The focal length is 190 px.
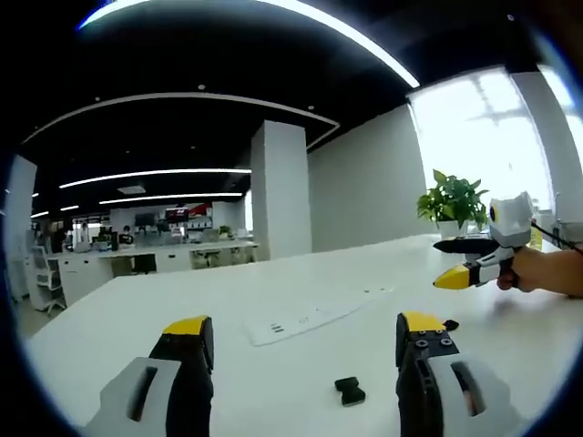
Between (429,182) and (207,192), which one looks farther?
(207,192)

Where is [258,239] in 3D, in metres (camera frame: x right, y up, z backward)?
(-0.582, -0.151, -2.651)

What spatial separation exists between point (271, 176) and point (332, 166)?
1.430 m

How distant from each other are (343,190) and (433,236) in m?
2.230

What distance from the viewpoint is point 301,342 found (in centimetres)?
20.9

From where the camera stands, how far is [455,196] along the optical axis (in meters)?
0.632

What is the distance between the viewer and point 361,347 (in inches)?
7.23

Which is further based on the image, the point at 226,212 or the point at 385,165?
the point at 226,212

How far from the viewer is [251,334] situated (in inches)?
9.09

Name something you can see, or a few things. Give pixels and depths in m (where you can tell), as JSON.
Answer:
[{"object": "bright window", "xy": [492, 137]}, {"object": "white desk", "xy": [273, 290], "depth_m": 0.417}, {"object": "potted plant", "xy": [453, 202], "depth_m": 0.601}, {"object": "white sheet", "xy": [313, 315], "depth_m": 0.282}]

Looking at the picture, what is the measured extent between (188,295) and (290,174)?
253.1 cm

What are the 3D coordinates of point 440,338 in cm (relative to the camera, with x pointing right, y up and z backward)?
(6.5, -5.1, -6.1)

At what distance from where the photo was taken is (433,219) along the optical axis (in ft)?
2.547

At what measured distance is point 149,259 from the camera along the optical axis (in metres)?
1.472

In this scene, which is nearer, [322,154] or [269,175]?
[269,175]

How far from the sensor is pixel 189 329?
0.079 metres

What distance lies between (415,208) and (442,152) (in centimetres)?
82.4

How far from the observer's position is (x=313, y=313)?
0.289 metres
